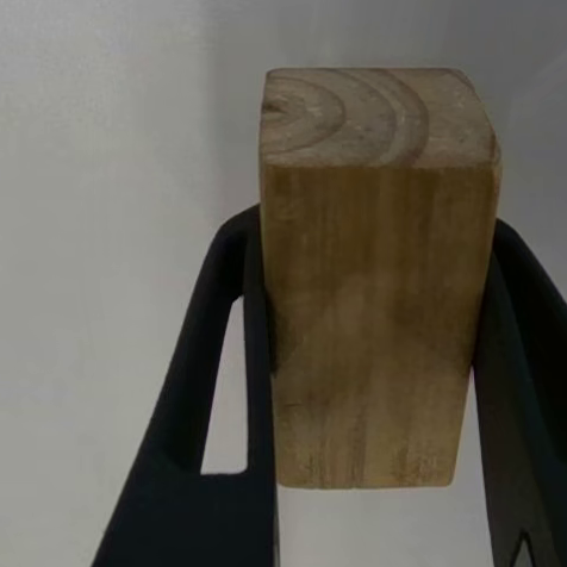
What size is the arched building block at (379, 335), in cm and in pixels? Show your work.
Actual size ~ 6.5 cm
Opposite edges: (379, 68), (379, 487)
Apparent size = 487 - 68 = 419 px
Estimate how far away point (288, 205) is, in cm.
9.6
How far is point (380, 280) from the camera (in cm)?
10.2
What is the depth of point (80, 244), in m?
0.16
